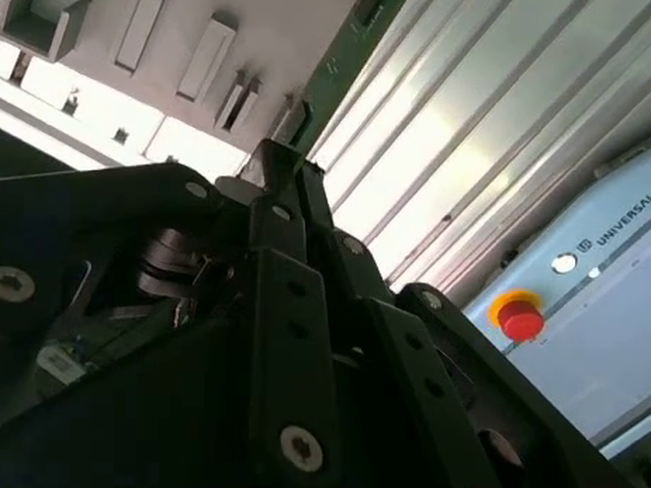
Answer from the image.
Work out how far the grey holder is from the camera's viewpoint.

33.0 centimetres

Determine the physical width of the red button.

2.9 centimetres

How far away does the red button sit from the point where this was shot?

39.3 centimetres

